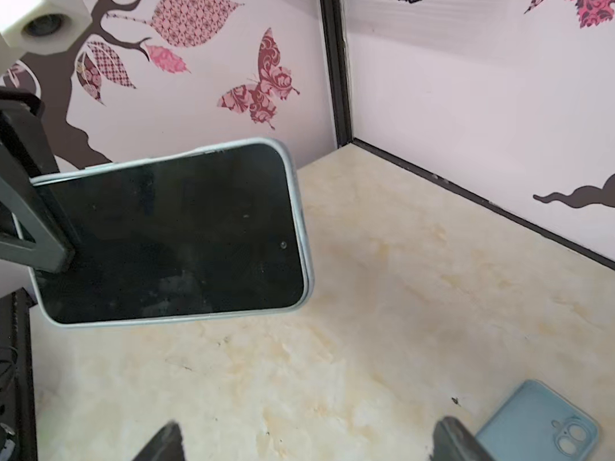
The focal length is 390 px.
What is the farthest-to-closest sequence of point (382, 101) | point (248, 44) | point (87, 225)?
1. point (382, 101)
2. point (248, 44)
3. point (87, 225)

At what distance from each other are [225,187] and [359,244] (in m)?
0.48

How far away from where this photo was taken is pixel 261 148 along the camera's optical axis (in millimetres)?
163

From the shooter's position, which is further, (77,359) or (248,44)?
(248,44)

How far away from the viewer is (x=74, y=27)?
7.49 inches

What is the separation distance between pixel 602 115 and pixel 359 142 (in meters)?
0.52

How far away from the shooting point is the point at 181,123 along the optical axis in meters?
0.74

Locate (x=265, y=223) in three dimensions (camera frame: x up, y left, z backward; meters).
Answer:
(0.003, 0.019, -0.170)

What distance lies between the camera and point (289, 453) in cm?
40.7

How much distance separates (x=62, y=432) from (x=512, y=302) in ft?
1.91

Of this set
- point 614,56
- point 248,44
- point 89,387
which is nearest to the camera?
point 614,56

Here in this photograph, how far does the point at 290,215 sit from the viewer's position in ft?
0.55

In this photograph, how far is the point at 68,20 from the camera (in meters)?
0.19

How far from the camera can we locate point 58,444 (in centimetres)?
46.1

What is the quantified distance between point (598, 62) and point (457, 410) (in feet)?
1.40

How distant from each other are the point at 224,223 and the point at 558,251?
548 mm

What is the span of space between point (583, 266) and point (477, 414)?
0.877 ft

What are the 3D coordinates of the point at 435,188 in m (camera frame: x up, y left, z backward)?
(0.075, -0.238, -0.715)

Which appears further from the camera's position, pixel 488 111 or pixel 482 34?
pixel 488 111

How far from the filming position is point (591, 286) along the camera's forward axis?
49.7 cm

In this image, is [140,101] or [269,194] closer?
[269,194]

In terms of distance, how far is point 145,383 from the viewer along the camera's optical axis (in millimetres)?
505

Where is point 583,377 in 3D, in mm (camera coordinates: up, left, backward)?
(-146, -297, -414)
